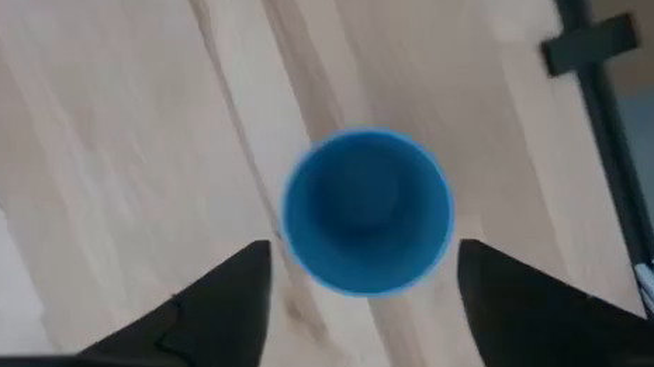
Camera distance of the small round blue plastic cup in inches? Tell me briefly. The camera is 12.8 inches from the small round blue plastic cup.
